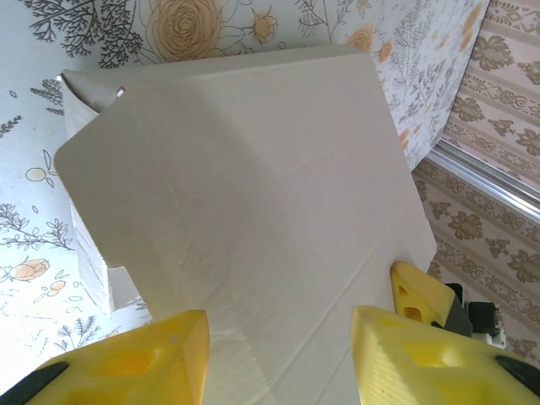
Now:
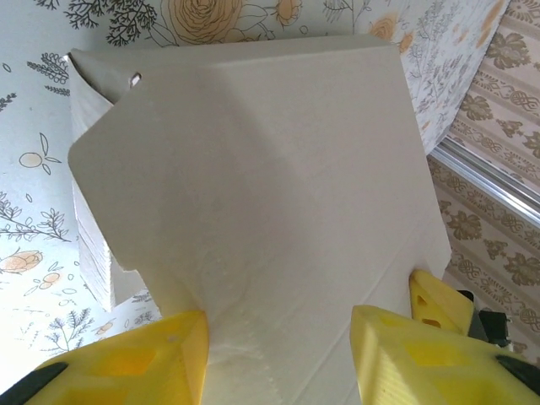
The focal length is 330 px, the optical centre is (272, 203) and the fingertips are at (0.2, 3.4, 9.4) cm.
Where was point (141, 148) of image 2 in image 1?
[125, 153]
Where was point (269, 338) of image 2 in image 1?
[251, 321]
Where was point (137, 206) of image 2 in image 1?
[123, 202]
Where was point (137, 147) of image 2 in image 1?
[121, 152]
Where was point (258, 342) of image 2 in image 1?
[240, 324]
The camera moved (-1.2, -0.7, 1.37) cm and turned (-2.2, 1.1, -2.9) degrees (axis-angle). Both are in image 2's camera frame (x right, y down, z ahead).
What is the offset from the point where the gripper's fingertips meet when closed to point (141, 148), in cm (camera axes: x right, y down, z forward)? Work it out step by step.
Match in image 1: (125, 153)
Lens distortion: small
With the camera's turn undone = (125, 153) rotated by (2.2, -1.1, 2.9) degrees = (119, 132)
Parallax in x = 119 − 141 = -22 px
Pixels from centre = 119 − 272 = -153 px
Depth = (focal length × move right − pixels from centre × move ahead) ÷ parallax = (330 × (-1.2) − (-153) × 1.37) ÷ (-22) = (-396 − (-209.61)) ÷ (-22) = -186.39 ÷ (-22) = 8.5 cm
Right of the camera = (x − centre x) × depth ÷ focal length = (141 − 272) × 8.5 ÷ 330 = -3.4 cm
Down from the camera = (y − centre y) × depth ÷ focal length = (148 − 203) × 8.5 ÷ 330 = -1.4 cm
From the fingertips = (right, down, depth) − fingertips = (-3.4, -1.4, 8.5) − (0.2, 3.4, 9.4) = (-3.6, -4.8, -0.9) cm
Would the fingertips close on that exact spot? no
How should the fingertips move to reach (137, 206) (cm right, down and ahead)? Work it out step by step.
Match in image 1: (123, 202)
Lens distortion: small
With the camera's turn undone = (123, 202) rotated by (2.2, -1.1, 2.9) degrees = (116, 181)
Parallax in y = 181 − 206 = -25 px
Pixels from centre = 181 − 203 = -22 px
Depth = (focal length × move down − pixels from centre × move ahead) ÷ parallax = (330 × (-0.7) − (-22) × 1.37) ÷ (-25) = (-231 − (-30.14)) ÷ (-25) = -200.86 ÷ (-25) = 8.0 cm
Right of the camera = (x − centre x) × depth ÷ focal length = (137 − 272) × 8.0 ÷ 330 = -3.3 cm
Down from the camera = (y − centre y) × depth ÷ focal length = (206 − 203) × 8.0 ÷ 330 = 0.1 cm
From the fingertips = (right, down, depth) − fingertips = (-3.3, 0.1, 8.0) − (0.2, 3.4, 9.4) = (-3.5, -3.3, -1.4) cm
Would the fingertips close on that exact spot? no
